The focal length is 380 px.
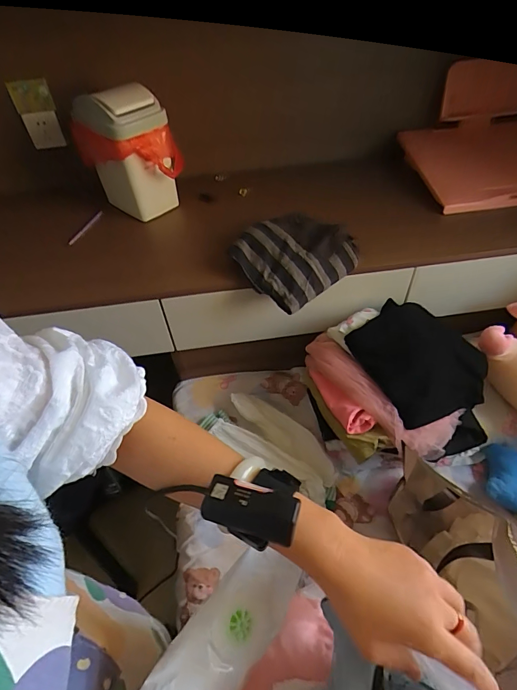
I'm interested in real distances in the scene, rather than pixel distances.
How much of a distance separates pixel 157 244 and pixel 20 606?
92.7 cm

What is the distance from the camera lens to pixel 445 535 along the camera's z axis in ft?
2.358

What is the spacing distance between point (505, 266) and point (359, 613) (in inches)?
36.85

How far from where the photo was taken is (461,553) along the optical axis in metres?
0.555

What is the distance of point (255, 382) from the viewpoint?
3.431ft

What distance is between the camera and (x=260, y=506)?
0.267 meters

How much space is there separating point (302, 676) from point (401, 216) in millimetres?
1100

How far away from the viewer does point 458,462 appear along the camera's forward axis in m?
0.894

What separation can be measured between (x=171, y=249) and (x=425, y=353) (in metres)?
0.674

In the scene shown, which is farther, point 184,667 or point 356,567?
point 184,667

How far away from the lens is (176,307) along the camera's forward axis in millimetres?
858

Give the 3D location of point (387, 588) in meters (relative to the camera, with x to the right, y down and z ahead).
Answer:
(0.098, 0.183, 0.280)

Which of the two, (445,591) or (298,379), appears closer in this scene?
(445,591)

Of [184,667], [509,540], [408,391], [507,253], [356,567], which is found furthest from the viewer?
[507,253]

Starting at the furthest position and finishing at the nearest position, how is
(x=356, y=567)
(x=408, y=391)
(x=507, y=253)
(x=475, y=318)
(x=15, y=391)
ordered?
(x=475, y=318) → (x=507, y=253) → (x=408, y=391) → (x=356, y=567) → (x=15, y=391)

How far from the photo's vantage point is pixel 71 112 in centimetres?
88.4

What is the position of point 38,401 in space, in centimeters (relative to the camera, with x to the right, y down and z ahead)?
(-14.9, 3.8, 25.8)

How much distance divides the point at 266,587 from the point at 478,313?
0.946m

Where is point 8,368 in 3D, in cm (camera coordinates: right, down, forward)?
(-16.0, 1.5, 24.4)

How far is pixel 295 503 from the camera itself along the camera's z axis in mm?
263

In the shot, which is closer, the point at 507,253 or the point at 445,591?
the point at 445,591

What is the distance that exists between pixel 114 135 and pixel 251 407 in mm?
688

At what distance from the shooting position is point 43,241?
1.099 meters
